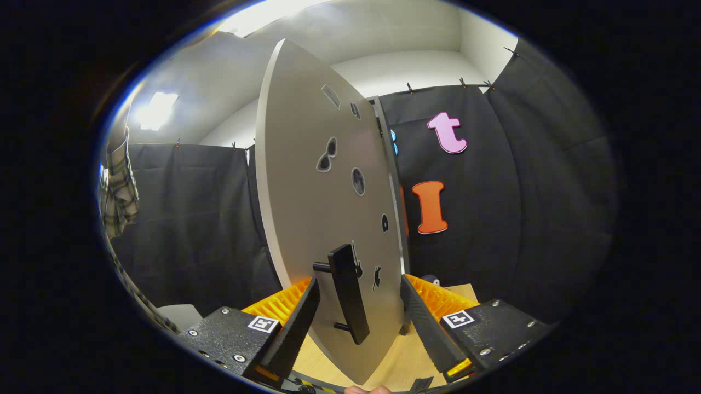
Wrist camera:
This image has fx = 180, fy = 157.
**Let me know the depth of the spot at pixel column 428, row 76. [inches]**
38.2

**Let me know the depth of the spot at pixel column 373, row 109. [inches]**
17.2

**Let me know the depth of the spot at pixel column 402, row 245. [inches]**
17.0

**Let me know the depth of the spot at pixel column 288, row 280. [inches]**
4.9

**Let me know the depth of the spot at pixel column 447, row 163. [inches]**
32.4

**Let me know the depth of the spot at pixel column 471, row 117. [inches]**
29.7

